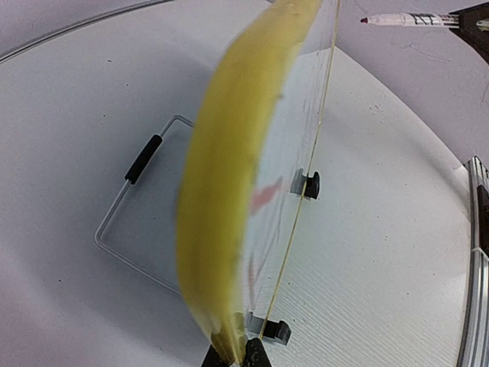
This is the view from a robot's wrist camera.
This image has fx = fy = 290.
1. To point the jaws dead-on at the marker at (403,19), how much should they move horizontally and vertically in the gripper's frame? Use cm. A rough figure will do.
It's 11 centimetres to the right and 13 centimetres up in the gripper's frame.
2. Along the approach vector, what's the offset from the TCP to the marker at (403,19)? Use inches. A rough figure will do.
The marker at (403,19): 5 inches.
